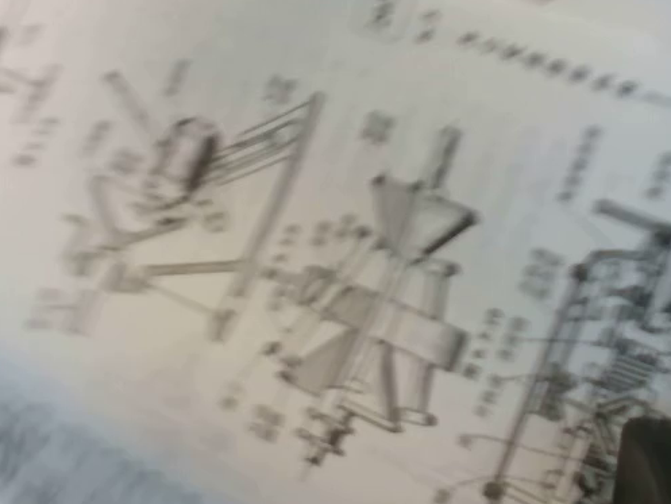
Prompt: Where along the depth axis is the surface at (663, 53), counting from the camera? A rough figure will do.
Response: 0.14 m

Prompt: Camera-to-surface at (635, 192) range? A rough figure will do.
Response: 0.13 m

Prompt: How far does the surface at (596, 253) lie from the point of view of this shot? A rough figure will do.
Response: 0.13 m

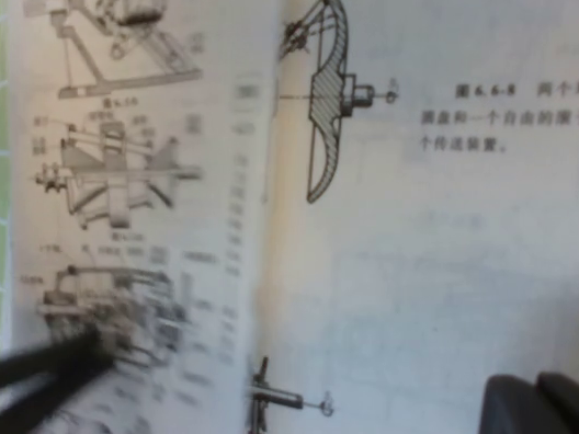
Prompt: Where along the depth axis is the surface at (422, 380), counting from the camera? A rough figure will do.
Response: 0.14 m

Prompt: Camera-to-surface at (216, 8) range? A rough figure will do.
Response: 0.17 m

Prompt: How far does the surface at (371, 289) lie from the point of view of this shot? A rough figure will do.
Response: 0.15 m

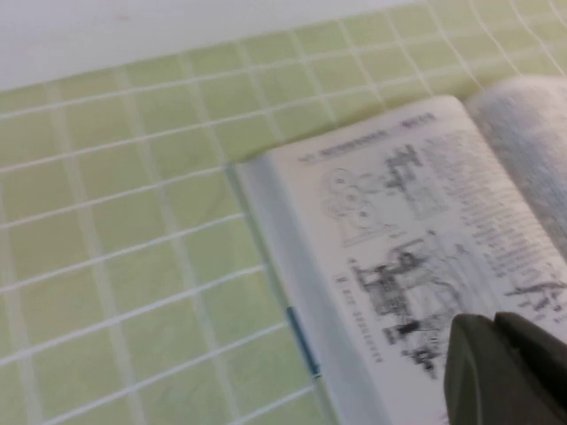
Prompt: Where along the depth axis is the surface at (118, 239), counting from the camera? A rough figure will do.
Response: 0.34 m

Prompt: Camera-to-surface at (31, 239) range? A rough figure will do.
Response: 0.33 m

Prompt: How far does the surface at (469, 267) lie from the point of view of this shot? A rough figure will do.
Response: 0.36 m

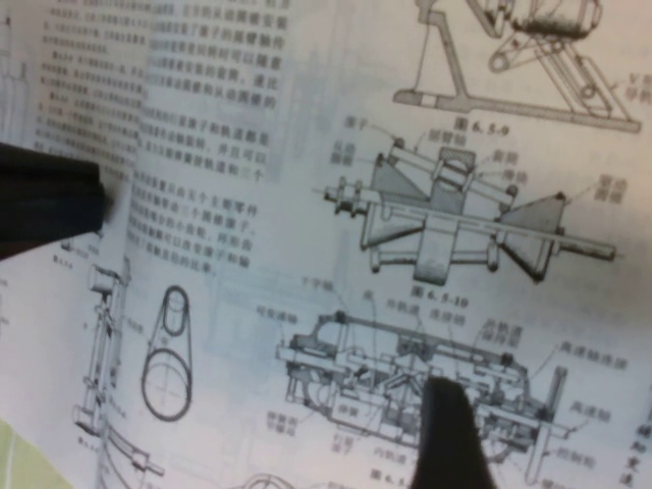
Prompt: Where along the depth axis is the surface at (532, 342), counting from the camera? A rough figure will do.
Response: 0.10 m

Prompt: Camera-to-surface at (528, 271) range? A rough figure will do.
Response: 0.10 m

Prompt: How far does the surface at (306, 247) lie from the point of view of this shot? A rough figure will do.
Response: 0.12 m

